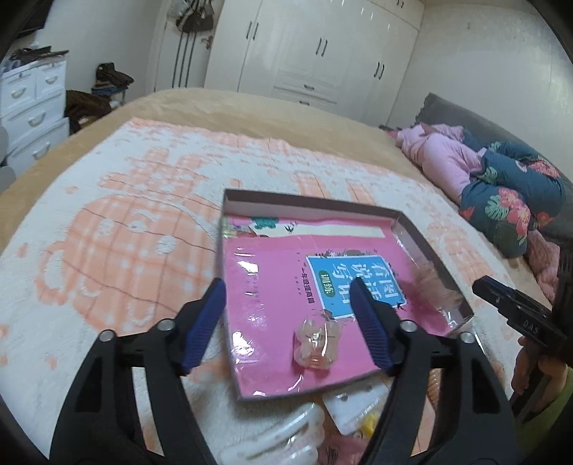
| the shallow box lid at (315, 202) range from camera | 0.31 meters |
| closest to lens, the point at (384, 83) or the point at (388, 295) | The point at (388, 295) |
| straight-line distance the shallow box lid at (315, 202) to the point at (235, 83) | 2.43 meters |
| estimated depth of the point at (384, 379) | 0.15 meters |
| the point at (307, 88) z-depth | 2.20 meters |
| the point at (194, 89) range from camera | 1.17 meters |
